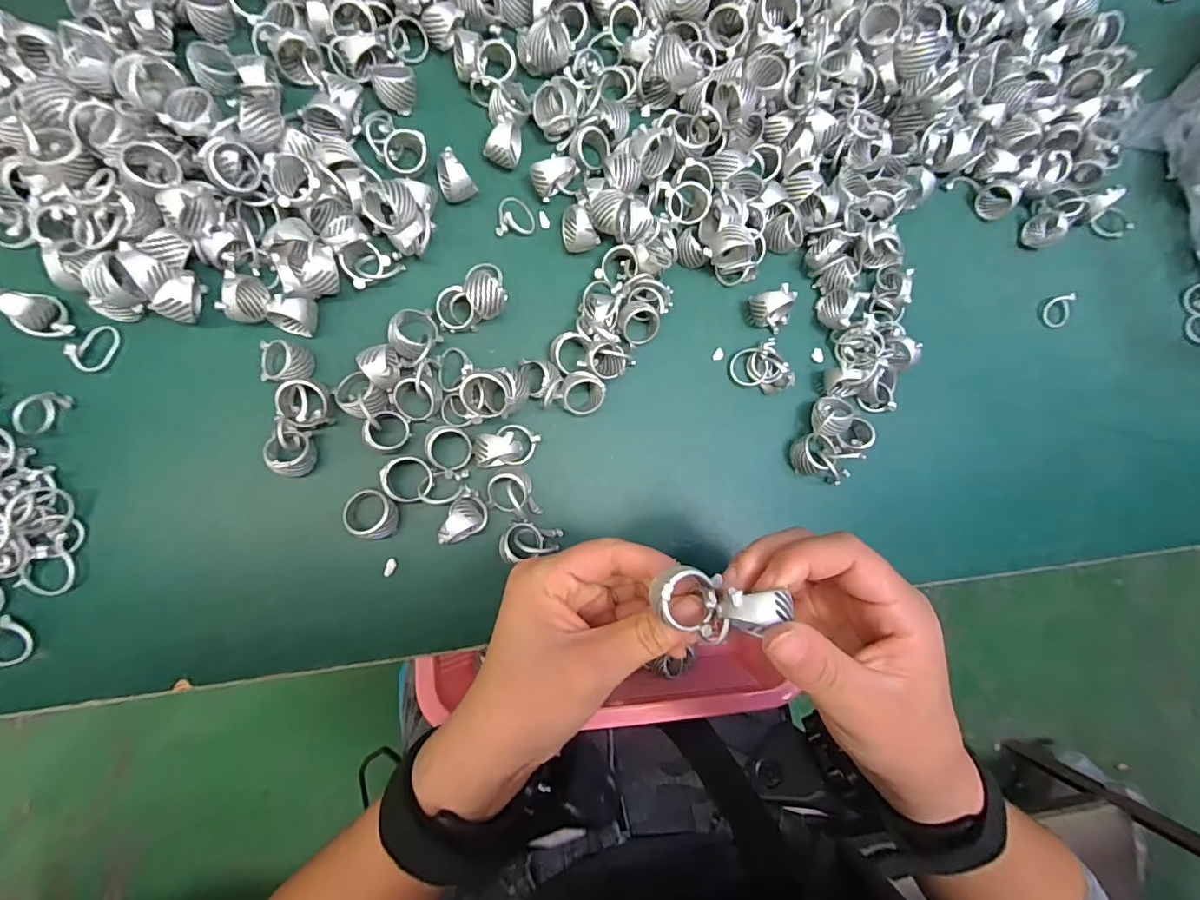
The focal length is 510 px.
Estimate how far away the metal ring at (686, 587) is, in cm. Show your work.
Edge pixels: (687, 566), (687, 634)
Physical span ≈ 2.4 cm
Span in pixels = 634 − 566 = 68 px
Depth = focal length × physical span / span in pixels = 510 × 2.4 / 68 = 18.0 cm
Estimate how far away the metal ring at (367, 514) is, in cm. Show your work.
Edge pixels: (341, 515), (400, 515)
Physical span ≈ 3.0 cm
Span in pixels = 400 − 341 = 59 px
Depth = focal length × physical span / span in pixels = 510 × 3.0 / 59 = 25.9 cm
